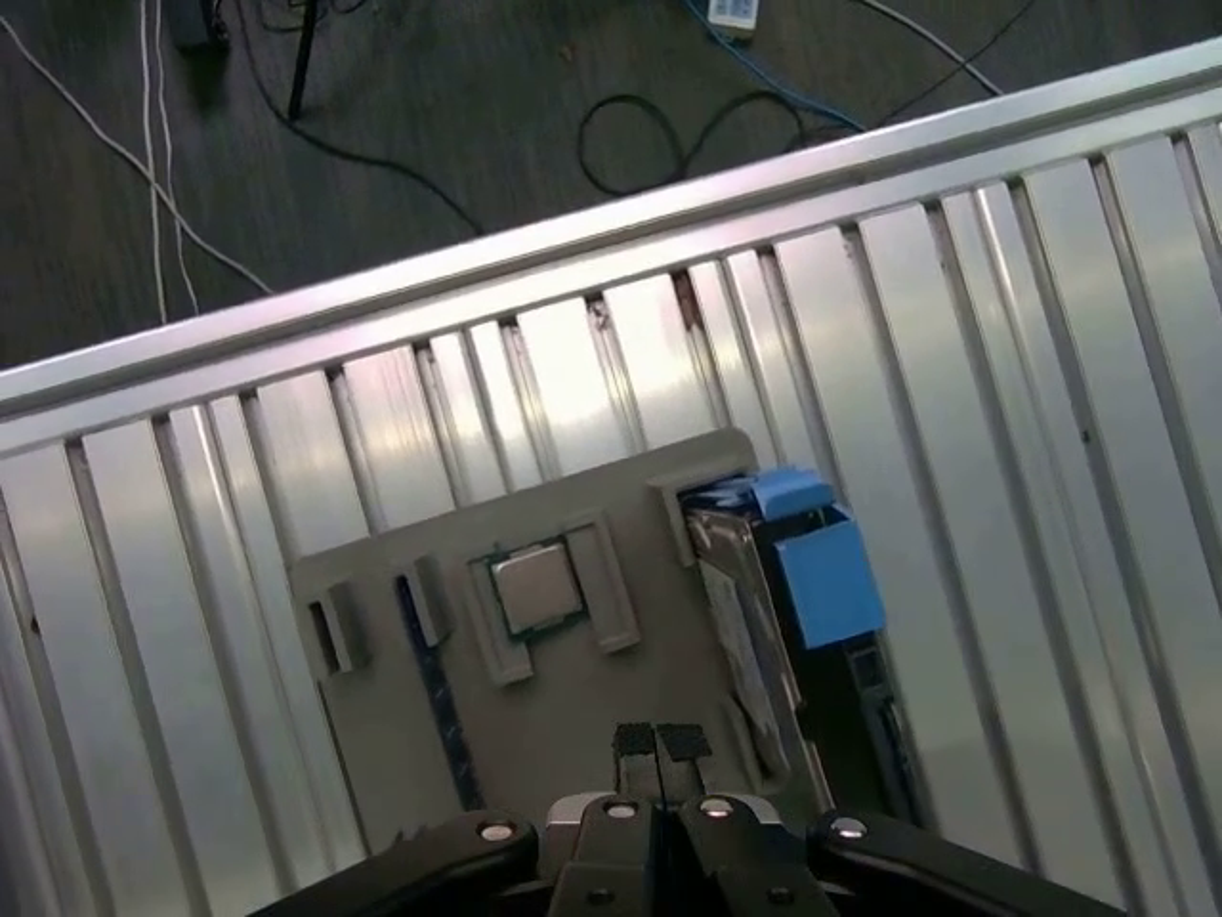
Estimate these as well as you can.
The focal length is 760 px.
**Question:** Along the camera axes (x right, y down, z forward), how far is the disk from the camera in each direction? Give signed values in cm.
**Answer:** (4.0, 3.6, 19.0)

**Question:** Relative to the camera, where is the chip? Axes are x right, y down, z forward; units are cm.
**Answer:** (-2.9, 5.2, 31.7)

